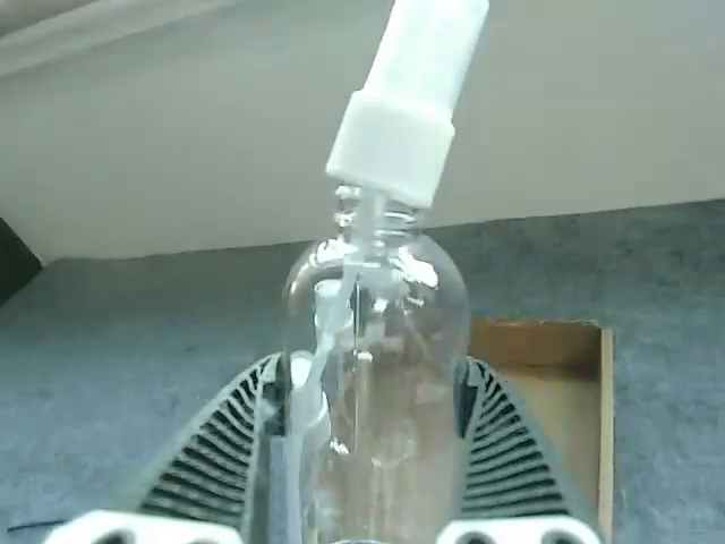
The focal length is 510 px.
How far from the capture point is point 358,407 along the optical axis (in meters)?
0.111

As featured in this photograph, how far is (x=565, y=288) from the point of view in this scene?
38.2cm

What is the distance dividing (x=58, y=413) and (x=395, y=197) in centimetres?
47.3

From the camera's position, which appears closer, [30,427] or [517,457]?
[517,457]

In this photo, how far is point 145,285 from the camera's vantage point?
57.5 centimetres

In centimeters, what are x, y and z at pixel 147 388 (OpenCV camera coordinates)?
(-19.5, 9.9, 43.9)

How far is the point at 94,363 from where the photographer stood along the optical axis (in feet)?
1.612

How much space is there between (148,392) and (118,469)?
0.071 m

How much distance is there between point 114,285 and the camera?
0.596 metres

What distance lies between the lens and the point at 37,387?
0.490m

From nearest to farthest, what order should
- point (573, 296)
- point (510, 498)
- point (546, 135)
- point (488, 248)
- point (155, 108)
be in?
1. point (510, 498)
2. point (573, 296)
3. point (546, 135)
4. point (488, 248)
5. point (155, 108)

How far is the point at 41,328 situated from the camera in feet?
1.879

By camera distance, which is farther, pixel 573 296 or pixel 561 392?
pixel 573 296

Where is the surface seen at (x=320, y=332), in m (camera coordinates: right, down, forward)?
(-0.012, 0.012, 0.105)

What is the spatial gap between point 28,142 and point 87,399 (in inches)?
11.69

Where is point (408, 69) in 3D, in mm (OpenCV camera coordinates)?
(6, -37, 93)

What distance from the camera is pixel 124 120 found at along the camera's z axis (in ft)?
1.640

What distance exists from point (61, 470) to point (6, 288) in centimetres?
38.7

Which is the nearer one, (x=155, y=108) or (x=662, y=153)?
(x=662, y=153)

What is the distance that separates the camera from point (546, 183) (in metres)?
0.434

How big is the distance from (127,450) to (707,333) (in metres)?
0.414

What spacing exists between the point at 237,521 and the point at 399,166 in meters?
0.066

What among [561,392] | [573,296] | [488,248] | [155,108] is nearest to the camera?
[561,392]
